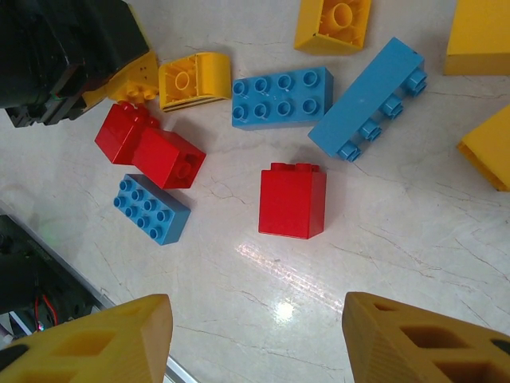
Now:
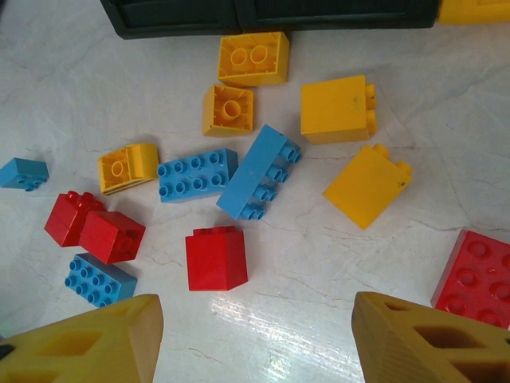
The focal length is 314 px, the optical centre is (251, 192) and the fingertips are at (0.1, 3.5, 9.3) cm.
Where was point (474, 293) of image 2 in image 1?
out of view
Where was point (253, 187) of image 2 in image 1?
[361, 119]
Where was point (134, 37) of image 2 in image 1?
out of view
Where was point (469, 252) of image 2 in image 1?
out of view
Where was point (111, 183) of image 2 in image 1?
[174, 98]
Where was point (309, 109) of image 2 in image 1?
[465, 20]
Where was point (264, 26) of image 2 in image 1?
out of view
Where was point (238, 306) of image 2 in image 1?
[307, 256]
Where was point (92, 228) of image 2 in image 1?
[148, 147]
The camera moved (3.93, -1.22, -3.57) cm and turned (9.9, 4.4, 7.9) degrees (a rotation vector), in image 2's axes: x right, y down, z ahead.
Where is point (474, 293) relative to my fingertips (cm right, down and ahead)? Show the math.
Same point in image 1: out of view, so can't triangulate
Depth by eye: about 16.1 cm
Right of the camera: about 11.6 cm
Down from the camera: about 5.2 cm
Offset = (right, down, depth) - fingertips = (11.6, 5.2, 16.1) - (0.1, 3.5, 9.3) = (11.5, 1.7, 6.8) cm
Between the fingers? no
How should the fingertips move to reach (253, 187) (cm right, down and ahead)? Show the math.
Same point in image 1: (361, 119)
Lens distortion: small
Corrected for the turn = (361, 119) rotated by (-9.9, -4.4, -7.9) degrees = (325, 163)
Shift in x = 325 - 253 = 72 px
Pixels from centre = 325 - 251 = 74 px
Depth = (focal length * move right - pixels from centre * move ahead) / shift = (314 * 3.93 - 74 * (-3.57)) / 72 = (1234.02 - (-264.18)) / 72 = 1498.2 / 72 = 20.8 cm
Right of the camera = (x - centre x) * depth / focal length = (253 - 251) * 20.8 / 314 = 0.1 cm
Down from the camera = (y - centre y) * depth / focal length = (187 - 192) * 20.8 / 314 = -0.3 cm
Offset = (right, down, depth) - fingertips = (0.1, -0.3, 20.8) - (0.1, 3.5, 9.3) = (0.0, -3.8, 11.5) cm
Between the fingers? no
